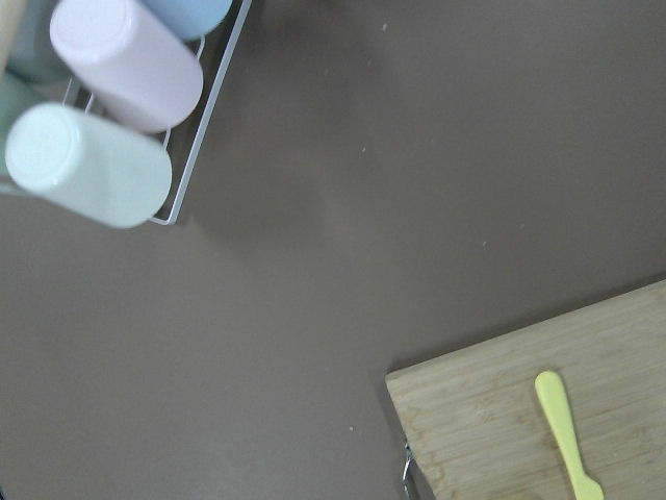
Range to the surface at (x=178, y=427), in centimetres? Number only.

45.4

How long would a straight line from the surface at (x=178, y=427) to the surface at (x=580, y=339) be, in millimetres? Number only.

367

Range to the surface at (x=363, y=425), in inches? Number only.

17.3

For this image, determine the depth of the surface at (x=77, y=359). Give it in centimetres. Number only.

46.0

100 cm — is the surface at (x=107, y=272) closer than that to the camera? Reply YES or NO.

YES

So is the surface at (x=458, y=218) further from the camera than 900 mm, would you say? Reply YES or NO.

NO

